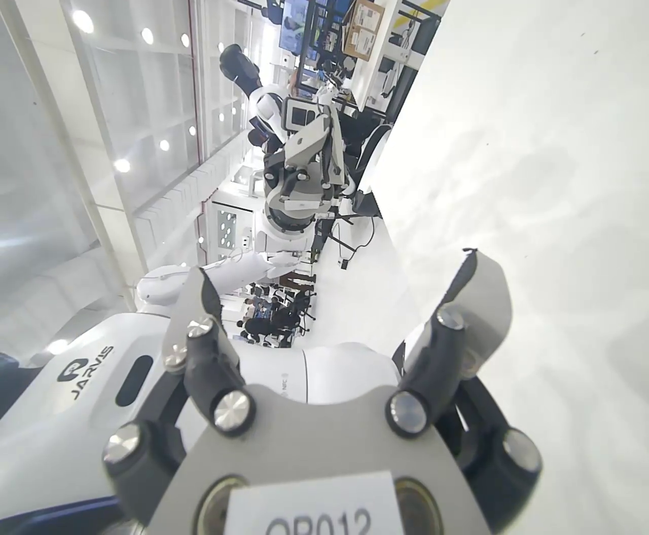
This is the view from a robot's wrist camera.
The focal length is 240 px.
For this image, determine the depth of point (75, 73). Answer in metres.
2.40 metres.
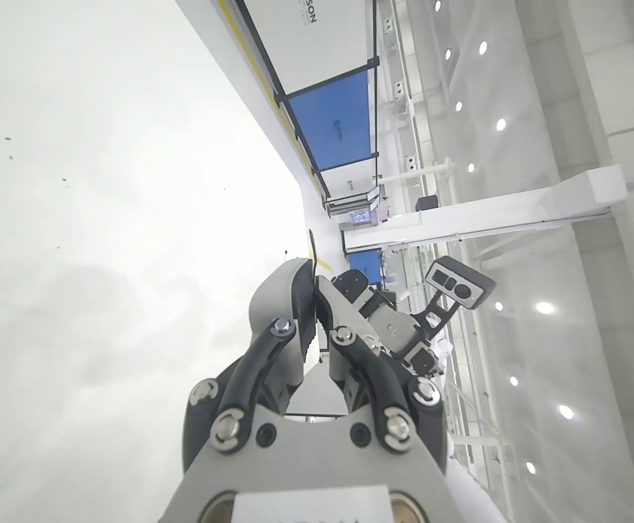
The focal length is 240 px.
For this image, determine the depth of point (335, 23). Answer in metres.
1.63 metres.
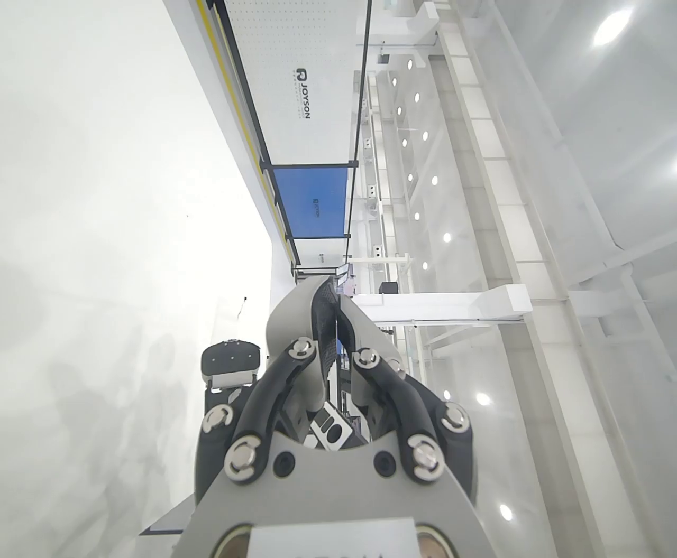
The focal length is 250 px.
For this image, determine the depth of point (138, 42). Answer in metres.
0.24 metres.
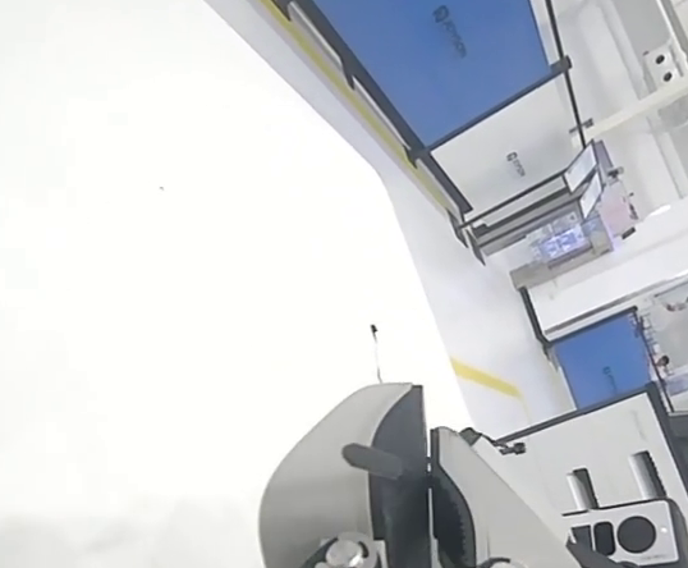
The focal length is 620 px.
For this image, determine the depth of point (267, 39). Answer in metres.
2.44 metres.
